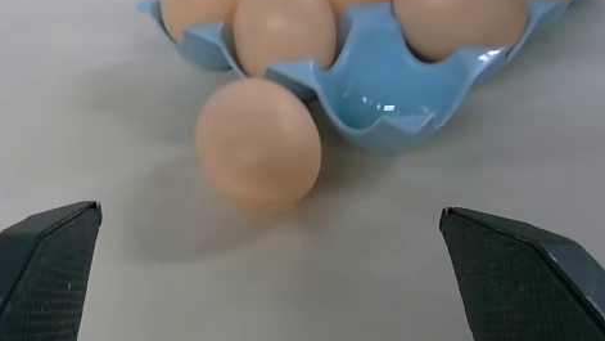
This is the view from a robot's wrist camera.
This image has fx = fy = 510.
Find the true width of the loose egg.
1: 3.9 centimetres
2: 2.8 centimetres
1: 3.9 centimetres
depth from camera for the loose egg
1: 5.0 centimetres
2: 8.8 centimetres
3: 15.5 centimetres
4: 27.2 centimetres
3: 15.5 centimetres
